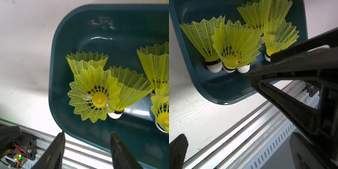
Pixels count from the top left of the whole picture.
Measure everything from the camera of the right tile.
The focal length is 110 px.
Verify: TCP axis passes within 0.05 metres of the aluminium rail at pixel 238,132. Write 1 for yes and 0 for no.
0
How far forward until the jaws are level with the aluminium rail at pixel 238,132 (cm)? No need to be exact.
Along where the gripper points, the separation between its tips and the aluminium rail at pixel 238,132 is 9 centimetres.
